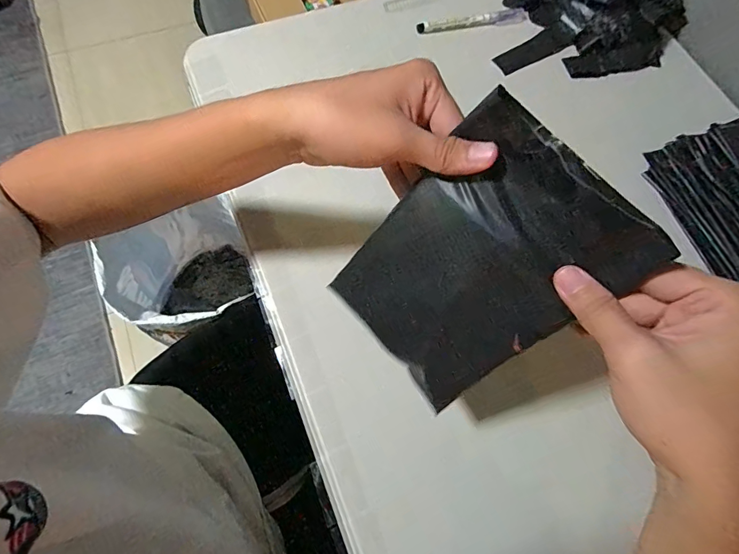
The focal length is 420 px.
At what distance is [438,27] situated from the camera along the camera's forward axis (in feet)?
1.717

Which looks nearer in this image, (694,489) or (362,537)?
(694,489)

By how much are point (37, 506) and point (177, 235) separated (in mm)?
727

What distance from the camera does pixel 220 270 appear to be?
3.482 ft

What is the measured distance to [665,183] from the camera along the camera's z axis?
0.456m

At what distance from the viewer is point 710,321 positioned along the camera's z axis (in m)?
0.199

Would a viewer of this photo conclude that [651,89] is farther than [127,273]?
No

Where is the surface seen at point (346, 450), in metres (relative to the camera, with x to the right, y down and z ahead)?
(-0.020, 0.141, 0.338)

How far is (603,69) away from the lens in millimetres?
522

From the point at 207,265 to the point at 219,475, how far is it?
29.02 inches

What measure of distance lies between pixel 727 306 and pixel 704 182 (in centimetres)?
31.4

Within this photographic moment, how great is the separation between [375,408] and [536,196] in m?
0.210

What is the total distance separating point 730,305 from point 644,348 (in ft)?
0.143

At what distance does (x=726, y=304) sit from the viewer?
197 millimetres

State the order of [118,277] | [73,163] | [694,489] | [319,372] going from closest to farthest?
[694,489] < [73,163] < [319,372] < [118,277]

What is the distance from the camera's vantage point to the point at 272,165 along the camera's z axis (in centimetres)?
29.4

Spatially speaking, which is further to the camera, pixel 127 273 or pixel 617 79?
pixel 127 273

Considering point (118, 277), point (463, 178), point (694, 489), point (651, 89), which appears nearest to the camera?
point (694, 489)

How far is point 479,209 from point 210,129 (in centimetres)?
17.9

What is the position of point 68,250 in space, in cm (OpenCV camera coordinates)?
(-83.3, -7.2, 112.1)

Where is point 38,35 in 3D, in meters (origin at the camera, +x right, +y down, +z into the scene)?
(-1.124, -0.817, 1.371)

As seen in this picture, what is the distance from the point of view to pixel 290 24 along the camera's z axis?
517 millimetres

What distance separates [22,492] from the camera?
212 millimetres
